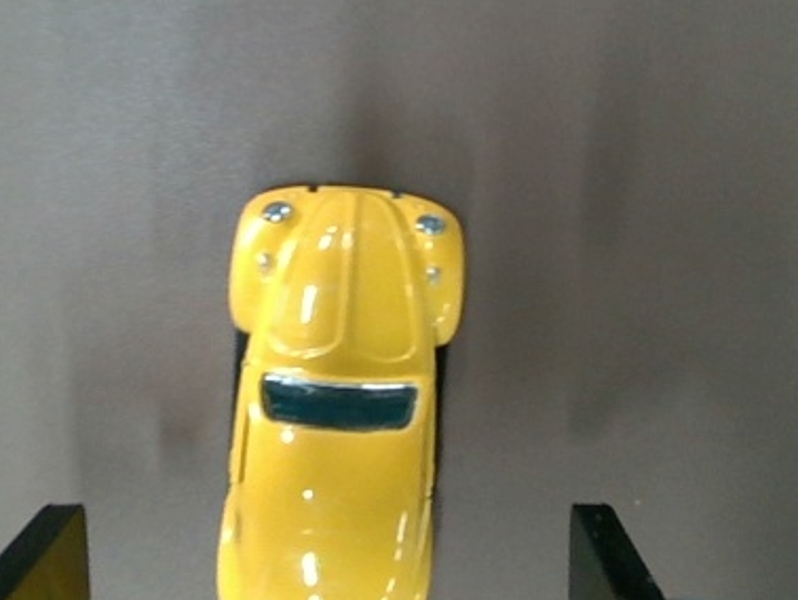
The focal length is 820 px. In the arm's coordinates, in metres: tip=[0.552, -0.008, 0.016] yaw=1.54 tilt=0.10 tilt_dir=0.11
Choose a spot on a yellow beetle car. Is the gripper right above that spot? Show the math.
Yellow beetle car: pixel (330, 423)
Going straight down, the gripper lands at: (330, 519)
Error right in the picture ≈ 0.001 m
Error up in the picture ≈ 0.025 m
Picture right, in the arm's axes = (cos(yaw), sin(yaw)) = (cos(1.54), sin(1.54)) = (0.031, 1.000)
Picture up, in the arm's axes = (-sin(yaw), cos(yaw)) = (-1.000, 0.031)
Move = error right × picture right + error up × picture up = 0.001 × (0.031, 1.000) + 0.025 × (-1.000, 0.031) = (-0.025, 0.002) m
New position = tip + move = (0.552, -0.008) + (-0.025, 0.002) = (0.527, -0.006) m
Distance to move = √((-0.025)² + 0.002²) = 0.025 m
Lined up (within 0.02 m)? 0.025 ≥ 0.02, so no
